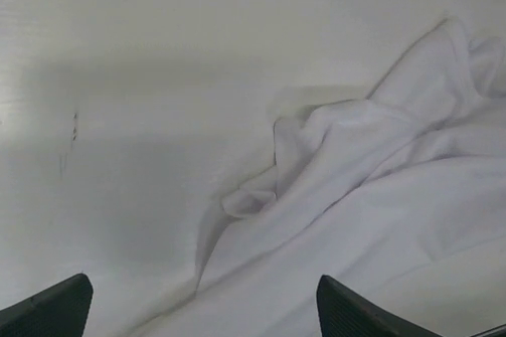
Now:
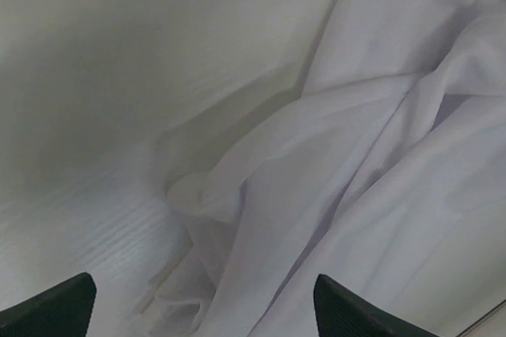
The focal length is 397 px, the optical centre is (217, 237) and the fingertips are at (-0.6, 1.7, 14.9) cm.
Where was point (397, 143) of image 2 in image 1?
[406, 160]
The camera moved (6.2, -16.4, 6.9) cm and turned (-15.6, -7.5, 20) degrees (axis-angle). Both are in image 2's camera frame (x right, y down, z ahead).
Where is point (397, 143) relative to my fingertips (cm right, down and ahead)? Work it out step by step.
Same point in image 1: (406, 160)
Lens distortion: small
Without the rotation = (406, 160) rotated by (15.6, 7.5, -20) degrees = (435, -57)
Disparity in y = -57 − 143 = -200 px
Pixels from centre = -57 − 237 = -294 px
Depth = (focal length × move down − pixels from centre × move ahead) / disparity = (397 × (-16.4) − (-294) × 6.9) / (-200) = (-6510.8 − (-2028.6)) / (-200) = -4482.2 / (-200) = 22.4 cm
Right of the camera = (x − centre x) × depth / focal length = (397 − 217) × 22.4 / 397 = 10.2 cm
Down from the camera = (y − centre y) × depth / focal length = (143 − 237) × 22.4 / 397 = -5.3 cm
Offset = (right, down, depth) − fingertips = (10.2, -5.3, 22.4) − (-0.6, 1.7, 14.9) = (10.8, -7.0, 7.5) cm
Between the fingers? no
